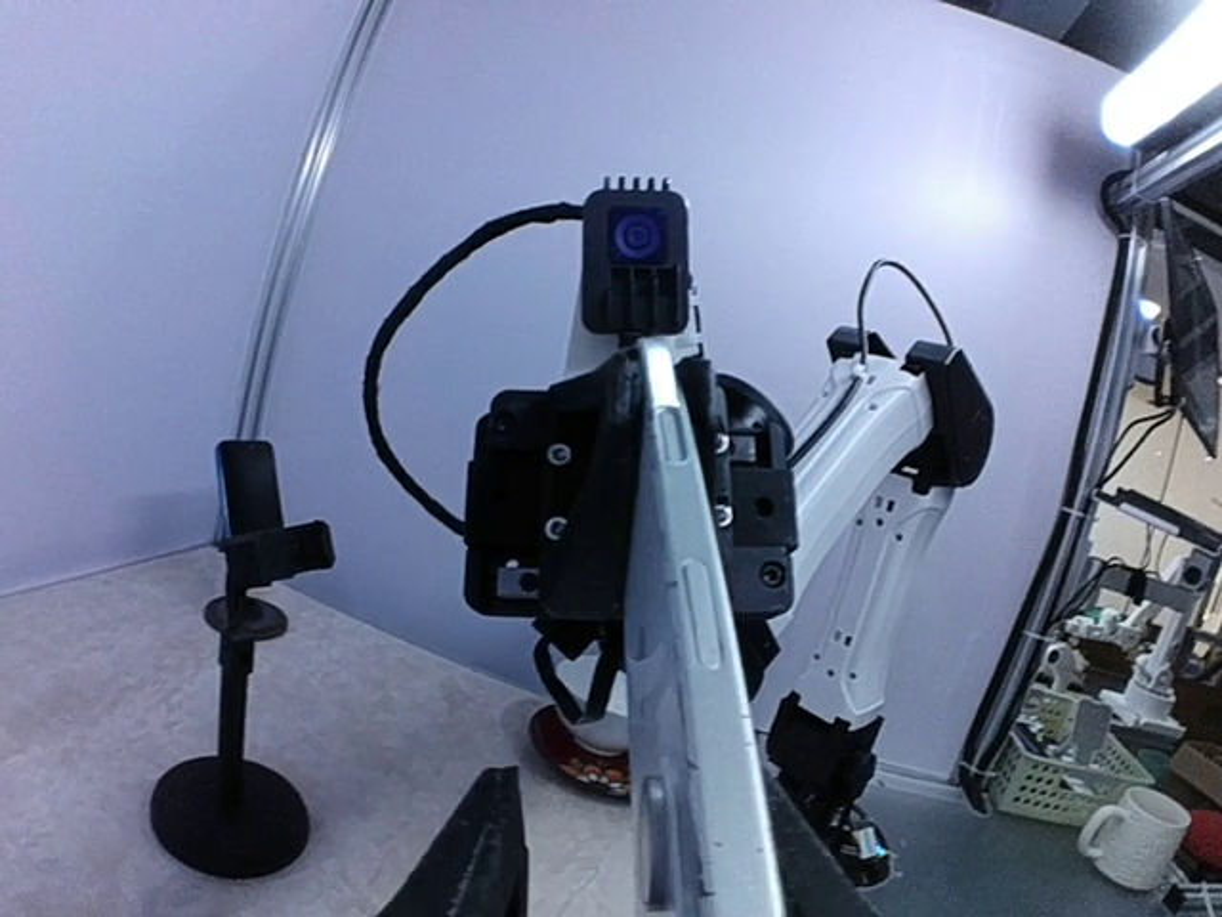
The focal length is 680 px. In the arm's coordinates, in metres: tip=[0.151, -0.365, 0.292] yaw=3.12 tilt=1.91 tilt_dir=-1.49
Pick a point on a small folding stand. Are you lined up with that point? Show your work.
Small folding stand: at (231, 816)
Going straight down, the gripper lands at: (621, 793)
Offset right in the image ≈ -0.191 m
Offset up in the image ≈ 0.236 m (measured parallel to the ground, though from here the point appears below the landing spot)
Image right, in the arm's axes = (cos(yaw), sin(yaw)) = (cos(3.12), sin(3.12)) = (-1.000, 0.022)
Image up, in the arm's axes = (-sin(yaw), cos(yaw)) = (-0.022, -1.000)
Move = offset right · image right + offset up · image up = -0.191 · (-1.000, 0.022) + 0.236 · (-0.022, -1.000) = (0.186, -0.240) m
Goal = tip + move = (0.151, -0.365) + (0.186, -0.240) = (0.337, -0.605) m
Distance to move = √(0.186² + (-0.240)²) = 0.304 m
Lined up (within 0.02 m)? 0.304 ≥ 0.02, so no
